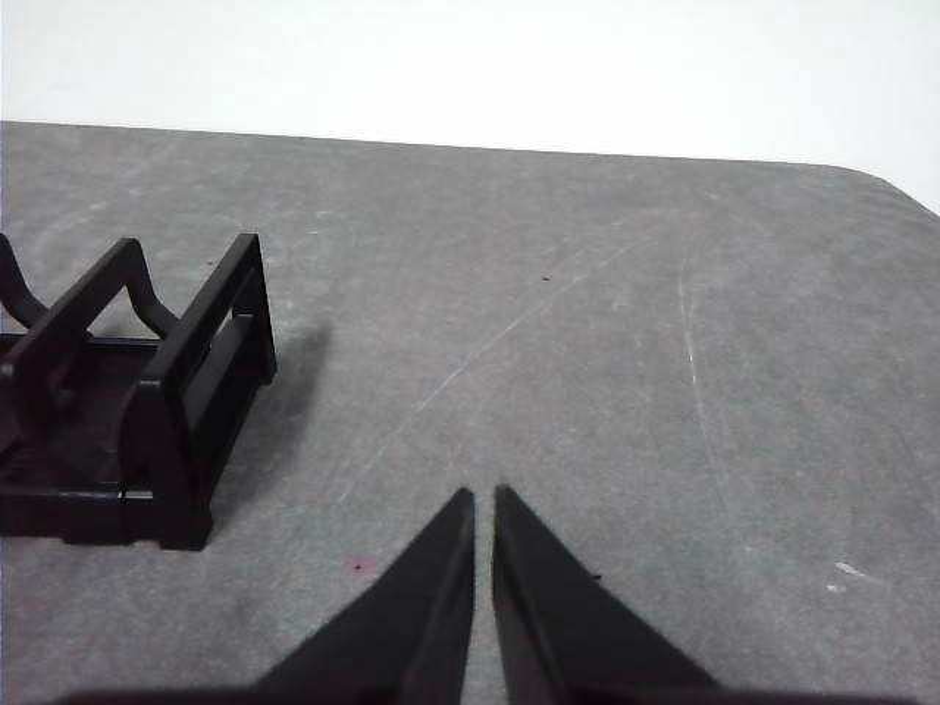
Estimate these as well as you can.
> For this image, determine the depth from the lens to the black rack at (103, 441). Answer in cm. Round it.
~29 centimeters
